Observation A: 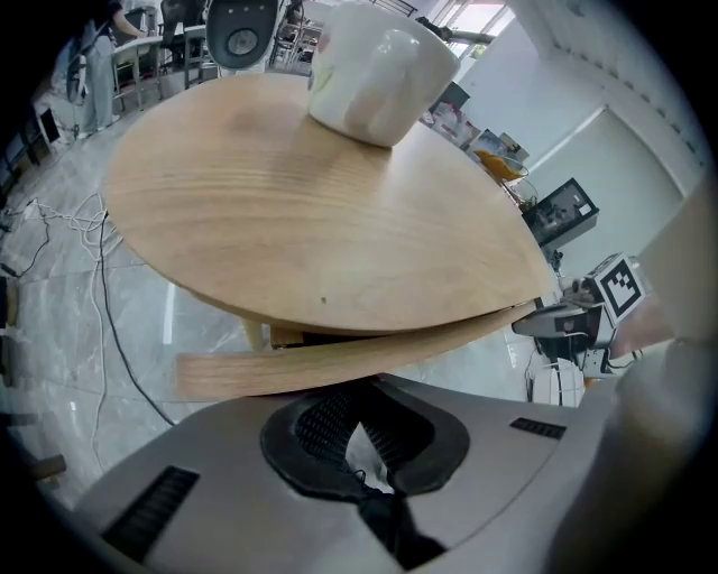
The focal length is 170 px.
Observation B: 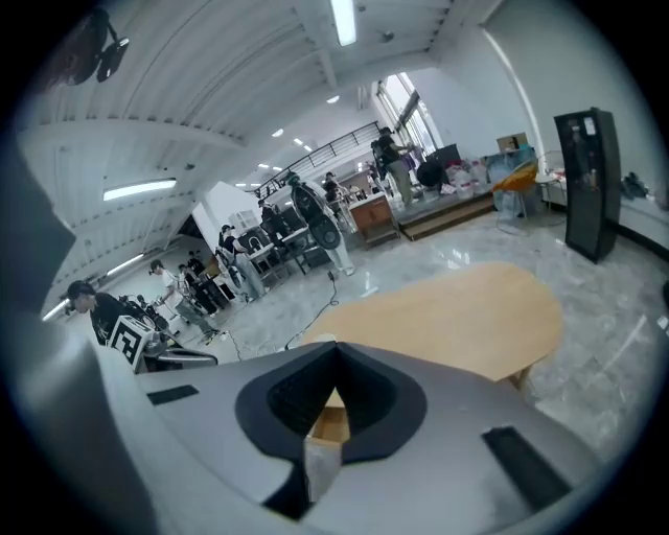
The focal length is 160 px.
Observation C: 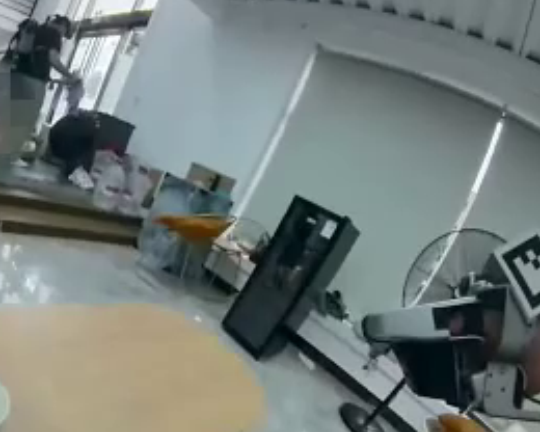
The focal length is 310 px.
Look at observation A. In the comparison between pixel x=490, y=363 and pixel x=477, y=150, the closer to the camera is pixel x=490, y=363.
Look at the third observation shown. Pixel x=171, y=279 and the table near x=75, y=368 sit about 228.7 cm from each other.
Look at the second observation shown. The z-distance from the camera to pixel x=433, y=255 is 159.3 cm.
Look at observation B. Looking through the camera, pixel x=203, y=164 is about 231.2 cm away.
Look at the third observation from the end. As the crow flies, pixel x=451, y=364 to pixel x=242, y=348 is 82.2 cm.
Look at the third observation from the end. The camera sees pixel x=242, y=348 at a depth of 40.6 cm.
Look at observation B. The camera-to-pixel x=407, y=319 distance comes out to 54.6 cm.
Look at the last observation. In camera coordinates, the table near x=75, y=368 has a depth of 50.9 cm.
